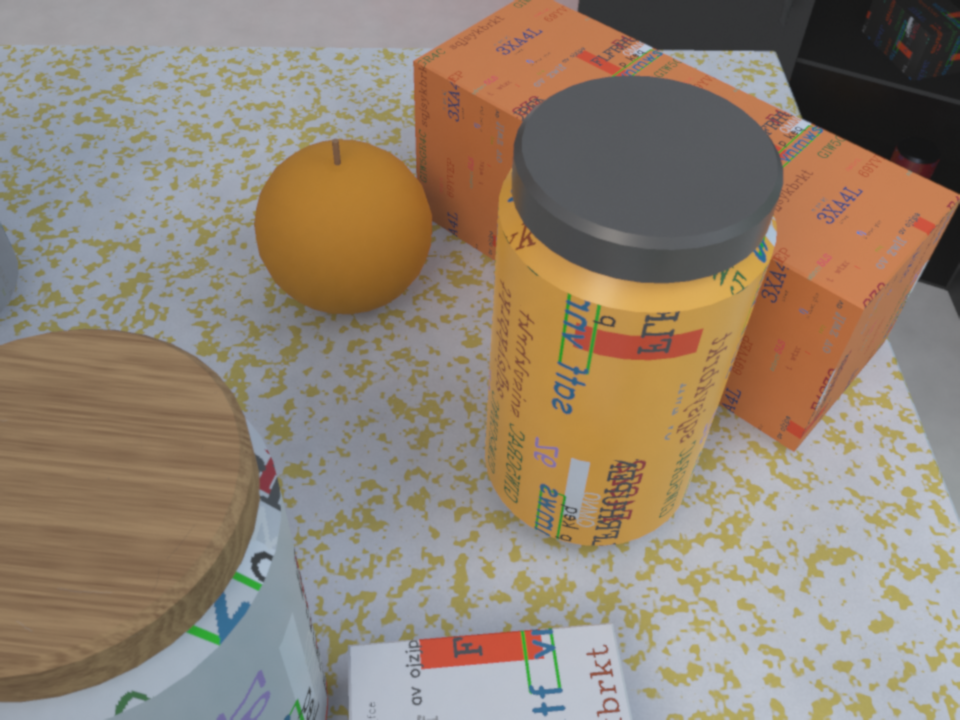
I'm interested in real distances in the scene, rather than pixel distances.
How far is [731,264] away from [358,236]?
15.5 centimetres

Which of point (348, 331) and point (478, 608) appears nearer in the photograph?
point (478, 608)

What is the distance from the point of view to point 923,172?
150.1 centimetres

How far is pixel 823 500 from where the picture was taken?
34.2cm

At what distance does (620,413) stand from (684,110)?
0.268ft

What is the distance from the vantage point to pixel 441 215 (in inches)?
16.53

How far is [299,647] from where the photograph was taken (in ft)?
0.762

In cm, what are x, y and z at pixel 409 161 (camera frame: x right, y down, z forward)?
(-3.3, -9.3, 45.4)

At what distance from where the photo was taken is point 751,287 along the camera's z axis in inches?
9.60

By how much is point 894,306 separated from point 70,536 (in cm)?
28.7

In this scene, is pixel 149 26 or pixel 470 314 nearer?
pixel 470 314

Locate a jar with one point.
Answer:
(621, 299)

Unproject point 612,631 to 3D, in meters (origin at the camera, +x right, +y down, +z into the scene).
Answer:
(0.038, 0.079, 0.281)

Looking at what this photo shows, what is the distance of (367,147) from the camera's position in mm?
366

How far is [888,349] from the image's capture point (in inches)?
15.28

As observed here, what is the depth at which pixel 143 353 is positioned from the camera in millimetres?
204

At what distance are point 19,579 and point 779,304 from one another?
23.8 centimetres

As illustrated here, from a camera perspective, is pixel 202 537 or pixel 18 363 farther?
pixel 18 363
